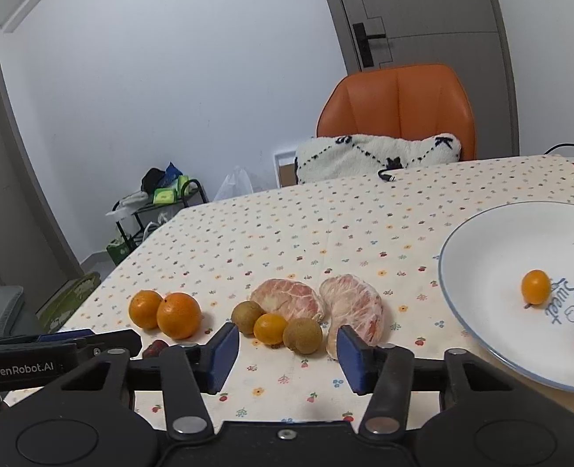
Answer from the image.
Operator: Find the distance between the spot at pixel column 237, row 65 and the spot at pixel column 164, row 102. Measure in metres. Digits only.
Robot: 0.51
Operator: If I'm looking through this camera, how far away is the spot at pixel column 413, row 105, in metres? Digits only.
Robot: 0.83
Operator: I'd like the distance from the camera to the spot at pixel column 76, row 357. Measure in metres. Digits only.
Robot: 0.13
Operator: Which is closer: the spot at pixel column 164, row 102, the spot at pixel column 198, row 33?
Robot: spot at pixel column 198, row 33
